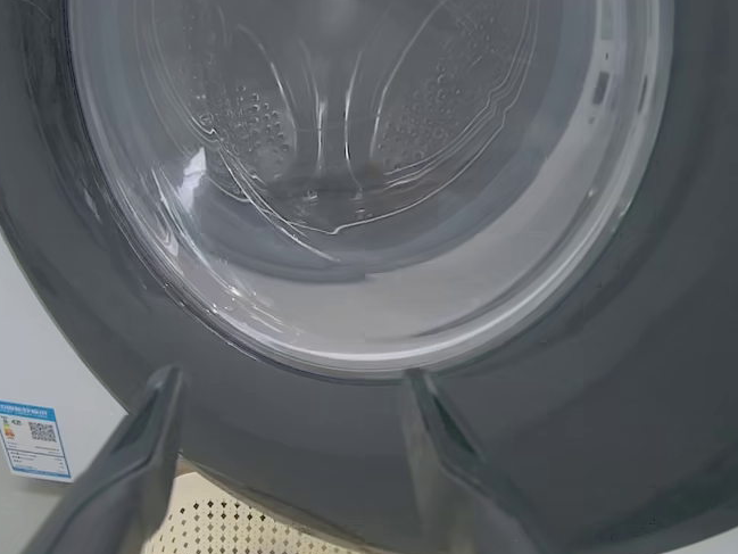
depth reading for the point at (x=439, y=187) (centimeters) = 40.6
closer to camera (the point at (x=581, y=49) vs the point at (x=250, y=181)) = point at (x=581, y=49)
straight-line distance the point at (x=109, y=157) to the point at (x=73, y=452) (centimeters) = 31.0
